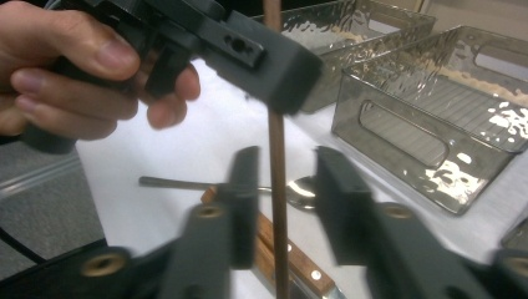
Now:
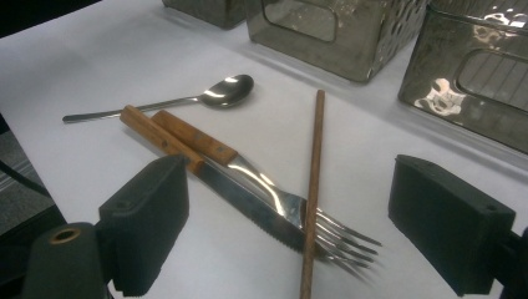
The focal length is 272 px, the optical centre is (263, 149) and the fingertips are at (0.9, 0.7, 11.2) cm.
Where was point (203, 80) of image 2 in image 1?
[287, 168]
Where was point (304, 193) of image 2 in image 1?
out of view
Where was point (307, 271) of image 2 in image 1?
out of view
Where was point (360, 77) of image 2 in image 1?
[456, 209]
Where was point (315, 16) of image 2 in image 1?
[418, 139]
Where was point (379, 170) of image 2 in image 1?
out of view
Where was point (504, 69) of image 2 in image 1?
out of view
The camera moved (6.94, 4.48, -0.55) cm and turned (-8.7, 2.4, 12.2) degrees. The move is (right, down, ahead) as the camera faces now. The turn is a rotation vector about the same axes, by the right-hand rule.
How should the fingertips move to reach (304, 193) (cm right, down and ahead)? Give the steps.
Same point in image 1: out of view, so can't triangulate
Estimated depth ≈ 18.4 cm
Right of the camera = (x - centre x) · depth / focal length = (304 - 263) · 18.4 / 272 = 2.8 cm
Down from the camera = (y - centre y) · depth / focal length = (193 - 149) · 18.4 / 272 = 3.0 cm
From the fingertips = (right, down, depth) - fingertips = (2.8, 3.0, 18.4) - (0.9, 0.7, 11.2) = (1.9, 2.3, 7.2) cm
Would the fingertips close on that exact spot? no
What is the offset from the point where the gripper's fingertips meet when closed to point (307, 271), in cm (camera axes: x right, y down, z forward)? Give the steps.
Same point in image 1: out of view, so can't triangulate
Estimated depth ≈ 14.7 cm
Right of the camera = (x - centre x) · depth / focal length = (307 - 263) · 14.7 / 272 = 2.4 cm
Down from the camera = (y - centre y) · depth / focal length = (271 - 149) · 14.7 / 272 = 6.6 cm
From the fingertips = (right, down, depth) - fingertips = (2.4, 6.6, 14.7) - (0.9, 0.7, 11.2) = (1.5, 5.9, 3.5) cm
Would the fingertips close on that exact spot? no
